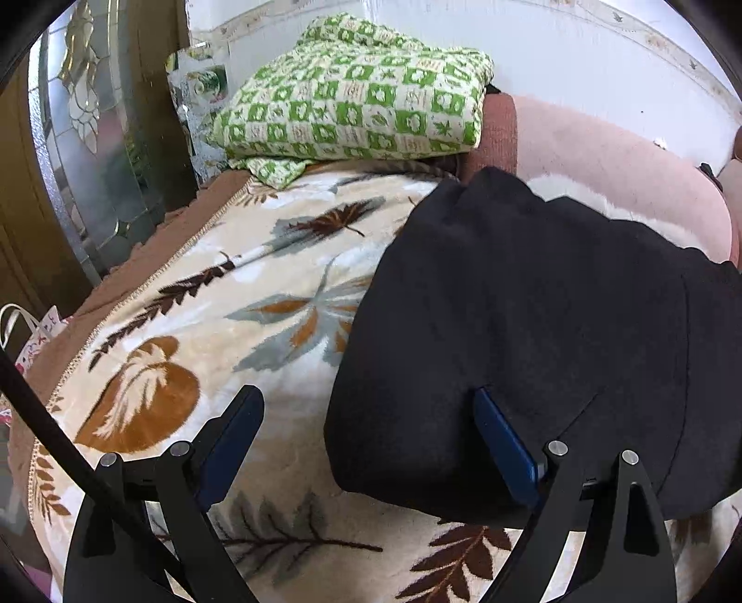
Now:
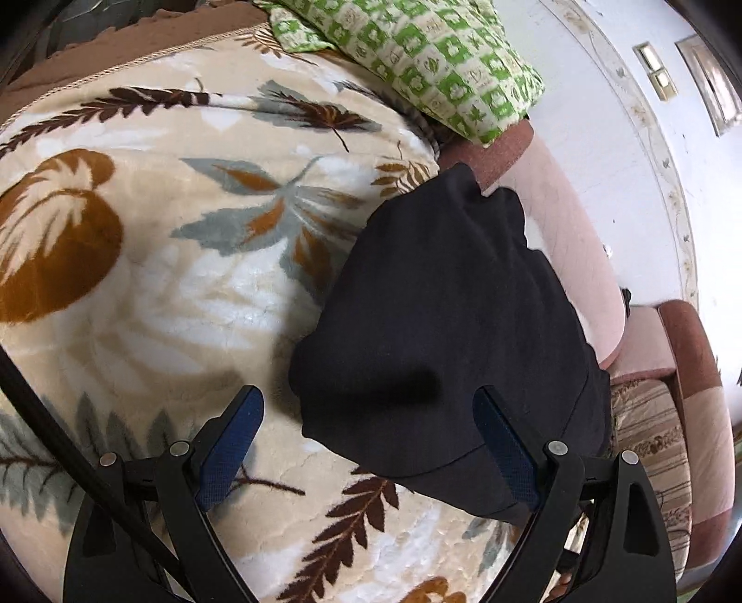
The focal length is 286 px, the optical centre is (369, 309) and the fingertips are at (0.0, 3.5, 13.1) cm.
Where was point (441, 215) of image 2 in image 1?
[409, 246]
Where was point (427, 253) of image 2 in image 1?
[405, 288]
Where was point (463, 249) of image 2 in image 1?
[440, 261]
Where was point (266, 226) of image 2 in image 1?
[306, 335]
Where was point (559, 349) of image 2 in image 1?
[631, 280]
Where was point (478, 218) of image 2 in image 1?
[453, 221]
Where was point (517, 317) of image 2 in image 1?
[531, 286]
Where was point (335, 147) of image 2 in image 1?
[350, 240]
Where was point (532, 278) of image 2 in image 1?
[559, 230]
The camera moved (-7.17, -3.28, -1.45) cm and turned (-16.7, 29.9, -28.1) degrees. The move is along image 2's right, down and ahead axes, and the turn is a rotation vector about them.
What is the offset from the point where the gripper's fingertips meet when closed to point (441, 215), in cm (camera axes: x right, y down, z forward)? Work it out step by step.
Same point in image 1: (409, 246)
Lens distortion: small
Without the rotation = (409, 246) rotated by (16.7, -29.9, 28.1) degrees = (309, 139)
Disparity in x = 309 − 441 = -132 px
Pixels from centre = 309 − 369 = -60 px
Depth = (focal length × move right − pixels from centre × move ahead) ÷ disparity = (286 × (-7.17) − (-60) × (-1.45)) ÷ (-132) = (-2050.62 − 87) ÷ (-132) = -2137.62 ÷ (-132) = 16.2 cm
Right of the camera ≈ 4.3 cm
Down from the camera ≈ -5.7 cm
Offset = (right, down, depth) − fingertips = (4.3, -5.7, 16.2) − (0.0, 3.5, 13.1) = (4.3, -9.2, 3.1) cm
Between the fingers? no
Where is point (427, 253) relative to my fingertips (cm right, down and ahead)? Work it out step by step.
Same point in image 1: (405, 288)
Lens distortion: small
Without the rotation = (405, 288) rotated by (16.7, -29.9, 28.1) degrees = (282, 180)
Disparity in x = 282 − 427 = -145 px
Pixels from centre = 282 − 369 = -87 px
Depth = (focal length × move right − pixels from centre × move ahead) ÷ disparity = (286 × (-7.17) − (-87) × (-1.45)) ÷ (-145) = (-2050.62 − 126.15) ÷ (-145) = -2176.77 ÷ (-145) = 15.0 cm
Right of the camera = (x − centre x) × depth ÷ focal length = (427 − 369) × 15.0 ÷ 286 = 3.0 cm
Down from the camera = (y − centre y) × depth ÷ focal length = (253 − 309) × 15.0 ÷ 286 = -2.9 cm
Offset = (right, down, depth) − fingertips = (3.0, -2.9, 15.0) − (0.0, 3.5, 13.1) = (3.0, -6.4, 1.9) cm
Between the fingers? no
